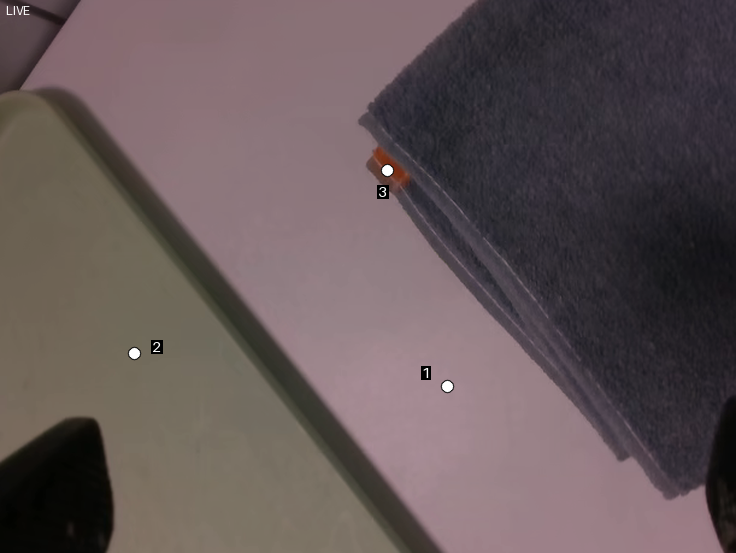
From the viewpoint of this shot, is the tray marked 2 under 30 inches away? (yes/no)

yes

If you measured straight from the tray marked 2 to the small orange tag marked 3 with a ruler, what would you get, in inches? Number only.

6.0

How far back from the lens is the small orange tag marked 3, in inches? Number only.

11.6

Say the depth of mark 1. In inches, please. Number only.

11.6

